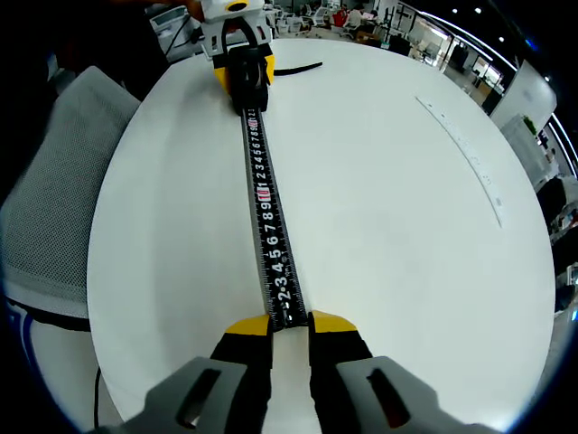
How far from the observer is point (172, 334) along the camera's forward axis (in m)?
0.113

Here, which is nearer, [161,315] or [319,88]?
[161,315]

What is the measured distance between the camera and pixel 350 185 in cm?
17.1

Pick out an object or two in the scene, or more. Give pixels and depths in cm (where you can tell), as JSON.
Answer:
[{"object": "grey chair", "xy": [55, 173]}, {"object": "blade", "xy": [266, 212], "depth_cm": 14.1}, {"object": "case", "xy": [244, 71], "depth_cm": 16.2}, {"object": "strip", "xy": [461, 145]}]

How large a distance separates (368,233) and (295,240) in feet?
0.205

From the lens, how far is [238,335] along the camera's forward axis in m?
0.079

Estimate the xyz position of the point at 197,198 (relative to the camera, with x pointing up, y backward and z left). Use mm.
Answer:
(23, -161, 89)

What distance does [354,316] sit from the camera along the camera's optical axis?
0.126m

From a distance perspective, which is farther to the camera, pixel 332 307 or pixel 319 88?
pixel 319 88

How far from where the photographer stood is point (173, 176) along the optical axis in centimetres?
17.1

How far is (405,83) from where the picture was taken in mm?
304

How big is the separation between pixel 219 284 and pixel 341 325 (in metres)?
0.094

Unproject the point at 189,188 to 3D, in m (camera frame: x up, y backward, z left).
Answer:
(0.034, -0.165, 0.101)

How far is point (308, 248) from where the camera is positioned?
0.481 ft

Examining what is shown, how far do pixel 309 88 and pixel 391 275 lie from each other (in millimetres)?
281

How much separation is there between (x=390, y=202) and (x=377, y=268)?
6.6 cm

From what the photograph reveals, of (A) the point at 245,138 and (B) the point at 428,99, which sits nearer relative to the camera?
(A) the point at 245,138

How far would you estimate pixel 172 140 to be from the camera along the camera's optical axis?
19.4 centimetres
